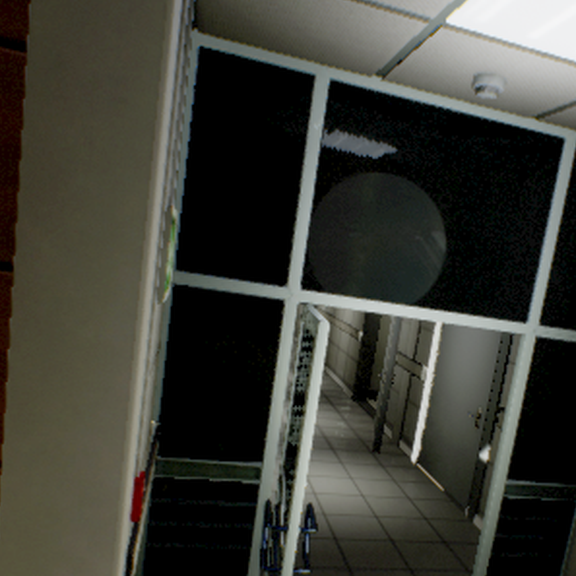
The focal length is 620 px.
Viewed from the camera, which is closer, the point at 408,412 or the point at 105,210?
the point at 105,210

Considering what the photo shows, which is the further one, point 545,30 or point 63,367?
point 545,30

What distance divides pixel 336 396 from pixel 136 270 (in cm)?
926

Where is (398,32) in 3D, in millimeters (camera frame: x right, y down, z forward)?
(517, -1115, 2933)

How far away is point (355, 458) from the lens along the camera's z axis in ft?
23.6

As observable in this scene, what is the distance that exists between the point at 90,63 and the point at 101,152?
7.7 inches

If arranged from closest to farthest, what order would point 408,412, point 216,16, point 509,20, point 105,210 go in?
point 105,210 → point 509,20 → point 216,16 → point 408,412

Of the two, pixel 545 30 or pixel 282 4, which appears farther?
pixel 282 4

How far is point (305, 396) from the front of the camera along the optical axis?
10.0 ft

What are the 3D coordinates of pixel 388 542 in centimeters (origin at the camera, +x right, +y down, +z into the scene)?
(86, 218, 497)

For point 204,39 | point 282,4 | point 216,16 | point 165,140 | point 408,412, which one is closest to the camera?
point 165,140

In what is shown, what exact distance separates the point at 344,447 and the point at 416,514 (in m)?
2.06

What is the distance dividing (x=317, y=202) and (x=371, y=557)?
2.83 m

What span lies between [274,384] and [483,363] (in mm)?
3017

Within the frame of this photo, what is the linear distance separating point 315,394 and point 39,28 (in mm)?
1745

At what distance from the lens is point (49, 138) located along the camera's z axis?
160 centimetres

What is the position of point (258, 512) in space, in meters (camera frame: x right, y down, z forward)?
(-0.17, 1.42, 3.76)

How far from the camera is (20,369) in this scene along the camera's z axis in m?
1.62

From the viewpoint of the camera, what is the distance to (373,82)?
3691 mm

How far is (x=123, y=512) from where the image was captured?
5.51 ft

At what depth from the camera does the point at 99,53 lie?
5.26 ft

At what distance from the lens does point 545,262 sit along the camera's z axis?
12.8ft

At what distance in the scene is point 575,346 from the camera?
4.00 meters
